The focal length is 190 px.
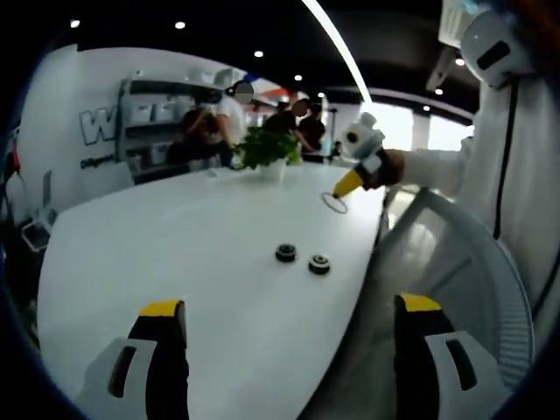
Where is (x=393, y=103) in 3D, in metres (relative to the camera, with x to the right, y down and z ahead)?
(3.084, -3.192, 4.012)

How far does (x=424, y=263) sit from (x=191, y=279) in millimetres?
383

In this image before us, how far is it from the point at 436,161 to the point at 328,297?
341 millimetres

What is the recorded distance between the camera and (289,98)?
13.182 ft

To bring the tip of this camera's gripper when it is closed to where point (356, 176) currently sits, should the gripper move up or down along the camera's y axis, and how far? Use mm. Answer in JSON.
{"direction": "up", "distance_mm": 116}

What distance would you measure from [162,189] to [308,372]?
936mm

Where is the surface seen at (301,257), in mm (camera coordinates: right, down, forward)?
(31, 89, 375)

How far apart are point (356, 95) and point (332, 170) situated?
4.512 metres

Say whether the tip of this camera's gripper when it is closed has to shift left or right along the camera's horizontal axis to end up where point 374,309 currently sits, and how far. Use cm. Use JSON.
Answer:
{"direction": "right", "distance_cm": 14.0}

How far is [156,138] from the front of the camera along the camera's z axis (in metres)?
1.912

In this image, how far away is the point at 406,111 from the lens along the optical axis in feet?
12.801

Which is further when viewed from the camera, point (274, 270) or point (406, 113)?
point (406, 113)

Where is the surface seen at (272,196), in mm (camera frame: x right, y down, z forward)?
(-56, -73, 753)

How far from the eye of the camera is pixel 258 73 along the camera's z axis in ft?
9.893

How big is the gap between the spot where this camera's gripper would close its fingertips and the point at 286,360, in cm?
12.5

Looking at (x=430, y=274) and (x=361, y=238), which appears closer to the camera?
(x=430, y=274)

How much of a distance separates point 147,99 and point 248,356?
2868 mm

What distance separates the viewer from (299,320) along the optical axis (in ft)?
0.749

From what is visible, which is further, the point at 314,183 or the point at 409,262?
the point at 314,183

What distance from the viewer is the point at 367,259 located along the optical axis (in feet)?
1.234

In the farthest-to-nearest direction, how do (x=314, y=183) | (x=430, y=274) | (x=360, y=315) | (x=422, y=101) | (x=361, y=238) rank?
(x=422, y=101) → (x=314, y=183) → (x=361, y=238) → (x=360, y=315) → (x=430, y=274)

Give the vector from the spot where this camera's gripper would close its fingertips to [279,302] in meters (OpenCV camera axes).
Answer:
(-0.014, 0.074, 0.144)

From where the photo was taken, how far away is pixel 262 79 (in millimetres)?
3167

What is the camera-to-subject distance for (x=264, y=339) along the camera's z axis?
0.642 ft

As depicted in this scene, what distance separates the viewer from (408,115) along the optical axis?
3.922 m

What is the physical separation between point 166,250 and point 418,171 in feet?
1.818

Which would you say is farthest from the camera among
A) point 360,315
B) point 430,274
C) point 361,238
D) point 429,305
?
point 361,238
